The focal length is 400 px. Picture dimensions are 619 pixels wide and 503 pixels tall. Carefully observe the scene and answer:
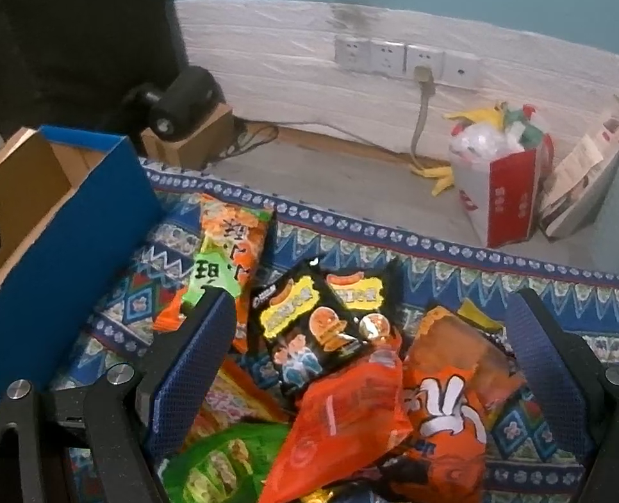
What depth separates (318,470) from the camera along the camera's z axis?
18.7cm

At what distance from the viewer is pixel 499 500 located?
246mm

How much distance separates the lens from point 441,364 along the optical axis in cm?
24.1

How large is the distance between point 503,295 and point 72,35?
983 mm

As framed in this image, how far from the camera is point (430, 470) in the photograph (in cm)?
19.4

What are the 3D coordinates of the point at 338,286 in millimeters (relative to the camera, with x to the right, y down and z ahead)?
(25, 31, 352)

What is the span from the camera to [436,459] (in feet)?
0.641

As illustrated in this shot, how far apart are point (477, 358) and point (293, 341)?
0.485 feet

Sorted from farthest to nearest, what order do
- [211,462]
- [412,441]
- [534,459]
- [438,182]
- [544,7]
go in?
1. [438,182]
2. [544,7]
3. [534,459]
4. [211,462]
5. [412,441]

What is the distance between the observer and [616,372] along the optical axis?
6.5 centimetres

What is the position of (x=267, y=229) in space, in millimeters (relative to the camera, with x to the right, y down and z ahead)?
(-45, -23, 422)

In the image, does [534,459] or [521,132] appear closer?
[534,459]

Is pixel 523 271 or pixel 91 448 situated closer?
pixel 91 448

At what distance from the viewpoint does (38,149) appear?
1.516 feet

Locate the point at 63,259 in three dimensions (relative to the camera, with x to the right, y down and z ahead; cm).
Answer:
(-23.9, 1.7, 32.9)

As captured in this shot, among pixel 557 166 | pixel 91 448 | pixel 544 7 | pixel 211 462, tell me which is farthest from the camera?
pixel 557 166

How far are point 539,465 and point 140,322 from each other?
15.02 inches

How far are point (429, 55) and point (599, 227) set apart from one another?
0.550m

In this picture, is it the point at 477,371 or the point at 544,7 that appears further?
the point at 544,7

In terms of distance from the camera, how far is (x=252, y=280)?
37.3 cm

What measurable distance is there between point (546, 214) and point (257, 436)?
2.580ft

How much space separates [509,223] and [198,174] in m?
0.618

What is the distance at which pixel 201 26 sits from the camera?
95.0cm
